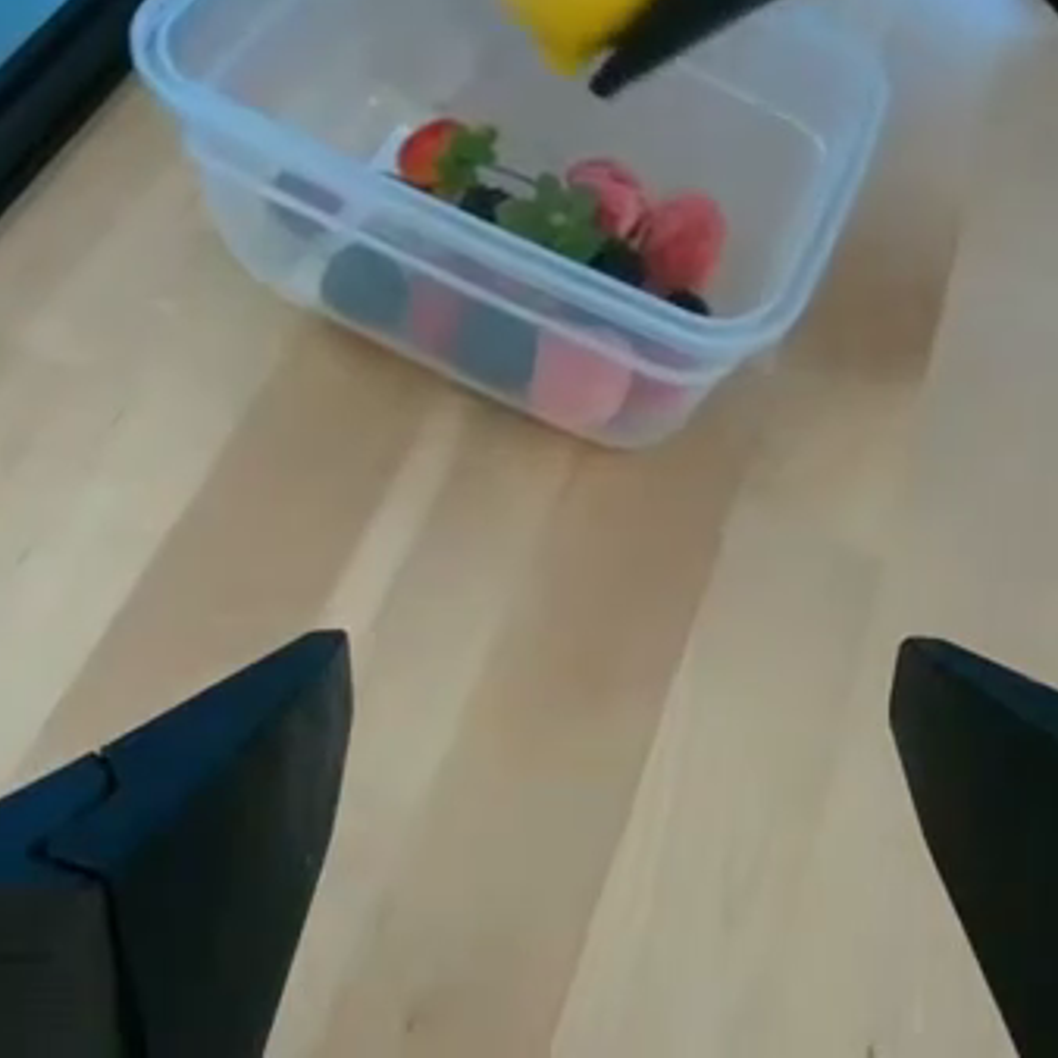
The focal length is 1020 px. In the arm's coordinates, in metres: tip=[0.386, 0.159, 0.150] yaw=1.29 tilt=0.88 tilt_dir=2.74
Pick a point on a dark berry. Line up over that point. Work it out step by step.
Dark berry: at (361, 289)
Spot straight below the gripper: (483, 905)
Gap right in the picture ~ -0.043 m
Gap up in the picture ~ 0.155 m
Picture right, in the arm's axes = (cos(yaw), sin(yaw)) = (cos(1.29), sin(1.29)) = (0.277, 0.961)
Picture up, in the arm's axes = (-sin(yaw), cos(yaw)) = (-0.961, 0.277)
Move = gap right * picture right + gap up * picture up = -0.043 * (0.277, 0.961) + 0.155 * (-0.961, 0.277) = (-0.161, 0.002) m
New position = tip + move = (0.386, 0.159) + (-0.161, 0.002) = (0.225, 0.161) m
Length of the move = sqrt((-0.161)**2 + 0.002**2) = 0.161 m
Already lined up (within 0.02 m)? 0.161 >= 0.02, so no
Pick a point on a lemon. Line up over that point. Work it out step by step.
Lemon: at (593, 4)
Spot straight below the gripper: (483, 905)
Gap right in the picture ~ 0.004 m
Gap up in the picture ~ 0.154 m
Picture right, in the arm's axes = (cos(yaw), sin(yaw)) = (cos(1.29), sin(1.29)) = (0.277, 0.961)
Picture up, in the arm's axes = (-sin(yaw), cos(yaw)) = (-0.961, 0.277)
Move = gap right * picture right + gap up * picture up = 0.004 * (0.277, 0.961) + 0.154 * (-0.961, 0.277) = (-0.147, 0.047) m
New position = tip + move = (0.386, 0.159) + (-0.147, 0.047) = (0.239, 0.206) m
Length of the move = sqrt((-0.147)**2 + 0.047**2) = 0.154 m
Already lined up (within 0.02 m)? 0.154 >= 0.02, so no
